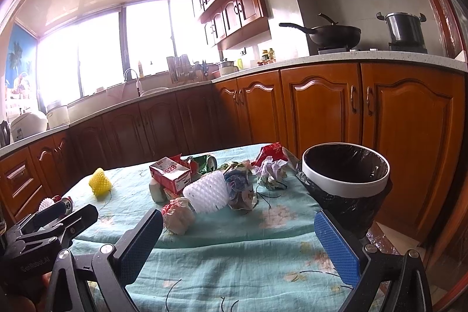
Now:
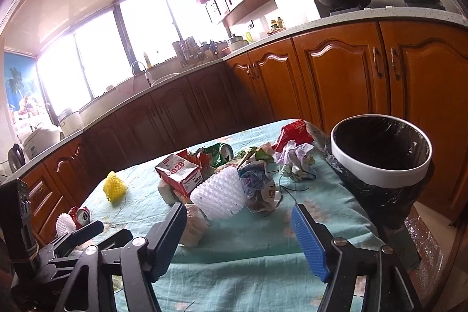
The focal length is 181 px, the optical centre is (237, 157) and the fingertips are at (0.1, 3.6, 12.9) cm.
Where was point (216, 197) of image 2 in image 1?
[202, 194]
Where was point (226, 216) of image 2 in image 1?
[211, 211]
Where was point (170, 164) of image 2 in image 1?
[163, 165]
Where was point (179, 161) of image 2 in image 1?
[172, 164]
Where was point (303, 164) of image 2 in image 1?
[277, 175]
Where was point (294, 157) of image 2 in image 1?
[270, 170]
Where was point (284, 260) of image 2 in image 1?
[260, 243]
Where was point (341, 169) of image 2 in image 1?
[308, 183]
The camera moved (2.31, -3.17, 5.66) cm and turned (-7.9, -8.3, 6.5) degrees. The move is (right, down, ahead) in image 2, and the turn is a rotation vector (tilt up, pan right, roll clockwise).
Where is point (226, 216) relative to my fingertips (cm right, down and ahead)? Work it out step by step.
In image 1: (211, 211)
Lens distortion: small
With the camera's turn undone = (211, 211) rotated by (7.9, 8.3, -6.5) degrees = (242, 185)
Disparity in y = 185 - 216 = -31 px
Pixels from centre = 185 - 157 = 28 px
Depth = (focal length * move down - pixels from centre * move ahead) / disparity = (181 * (-3.17) - 28 * 5.66) / (-31) = (-573.77 - 158.48) / (-31) = -732.25 / (-31) = 23.6 cm
Right of the camera: about -1.5 cm
Down from the camera: about 8.0 cm
From the fingertips = (right, down, depth) - fingertips = (-1.5, 8.0, 23.6) - (0.1, 3.6, 12.9) = (-1.6, 4.4, 10.7) cm
Is that point where the fingertips would close? no
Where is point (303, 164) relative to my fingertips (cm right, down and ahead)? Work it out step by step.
In image 1: (277, 175)
Lens distortion: small
With the camera's turn undone = (277, 175) rotated by (7.9, 8.3, -6.5) degrees = (306, 144)
Disparity in y = 144 - 164 = -20 px
Pixels from centre = 144 - 157 = -13 px
Depth = (focal length * move down - pixels from centre * move ahead) / disparity = (181 * (-3.17) - (-13) * 5.66) / (-20) = (-573.77 - (-73.58)) / (-20) = -500.19 / (-20) = 25.0 cm
Right of the camera: about 9.6 cm
Down from the camera: about 0.9 cm
From the fingertips = (right, down, depth) - fingertips = (9.6, 0.9, 25.0) - (0.1, 3.6, 12.9) = (9.5, -2.7, 12.1) cm
Is that point where the fingertips would close? no
